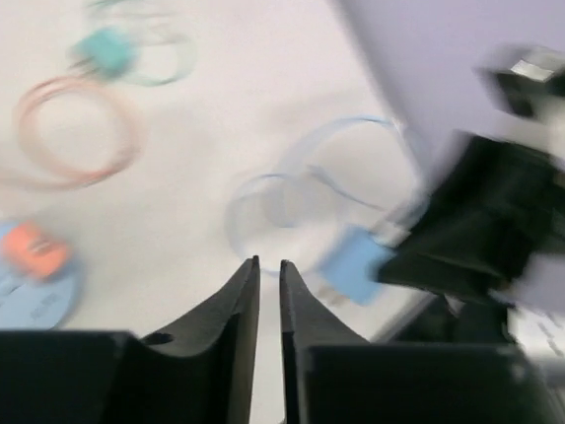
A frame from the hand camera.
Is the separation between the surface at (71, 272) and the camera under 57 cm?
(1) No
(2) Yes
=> (2) Yes
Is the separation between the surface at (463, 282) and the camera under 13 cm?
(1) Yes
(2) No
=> (2) No
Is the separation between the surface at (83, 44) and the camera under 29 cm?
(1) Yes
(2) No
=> (2) No
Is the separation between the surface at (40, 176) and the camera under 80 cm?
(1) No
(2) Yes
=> (2) Yes
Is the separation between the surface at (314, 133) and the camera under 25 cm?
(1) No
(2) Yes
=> (1) No
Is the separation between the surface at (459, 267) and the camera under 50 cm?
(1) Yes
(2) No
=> (1) Yes
